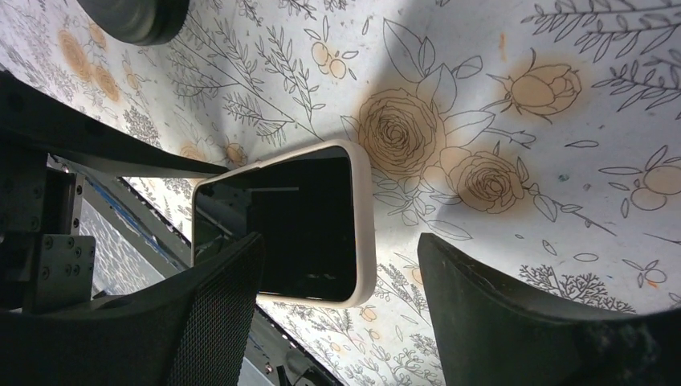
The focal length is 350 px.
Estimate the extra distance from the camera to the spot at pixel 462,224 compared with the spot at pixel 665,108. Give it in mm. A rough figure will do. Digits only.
56
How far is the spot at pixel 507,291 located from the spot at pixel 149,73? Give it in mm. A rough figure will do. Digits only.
249
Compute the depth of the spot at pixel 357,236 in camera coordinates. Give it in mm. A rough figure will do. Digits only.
141
